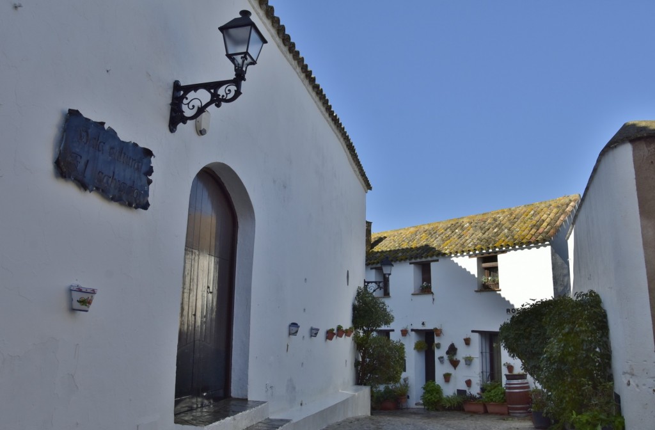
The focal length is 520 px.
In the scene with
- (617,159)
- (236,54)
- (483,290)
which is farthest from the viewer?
(483,290)

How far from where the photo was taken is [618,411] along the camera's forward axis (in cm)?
661

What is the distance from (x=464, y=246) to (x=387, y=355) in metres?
6.62

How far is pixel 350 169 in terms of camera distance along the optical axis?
12367 millimetres

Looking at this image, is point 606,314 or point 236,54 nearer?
point 236,54

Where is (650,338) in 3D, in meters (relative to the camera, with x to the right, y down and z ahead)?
(3.78, 1.44, 6.13)

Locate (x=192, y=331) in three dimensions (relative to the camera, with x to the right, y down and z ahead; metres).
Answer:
(-1.35, 1.17, 5.25)

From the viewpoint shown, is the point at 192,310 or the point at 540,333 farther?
the point at 540,333

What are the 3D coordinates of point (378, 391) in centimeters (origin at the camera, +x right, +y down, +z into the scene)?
(169, 580, 1717)

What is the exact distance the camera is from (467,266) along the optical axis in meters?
17.0

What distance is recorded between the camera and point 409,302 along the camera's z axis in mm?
18359

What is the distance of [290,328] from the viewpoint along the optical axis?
7.28 m

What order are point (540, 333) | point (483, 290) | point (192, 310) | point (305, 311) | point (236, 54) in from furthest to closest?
point (483, 290), point (540, 333), point (305, 311), point (192, 310), point (236, 54)

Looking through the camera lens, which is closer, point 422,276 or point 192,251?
point 192,251

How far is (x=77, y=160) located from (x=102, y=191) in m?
0.32

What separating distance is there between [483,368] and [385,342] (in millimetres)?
5569

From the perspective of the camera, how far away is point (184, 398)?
505cm

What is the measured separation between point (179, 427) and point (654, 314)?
542 centimetres

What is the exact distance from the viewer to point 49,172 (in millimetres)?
3133

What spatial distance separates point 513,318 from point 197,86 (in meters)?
8.65

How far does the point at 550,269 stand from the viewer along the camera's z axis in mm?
15062

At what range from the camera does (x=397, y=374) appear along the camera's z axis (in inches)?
470

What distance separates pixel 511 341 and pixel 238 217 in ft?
23.1
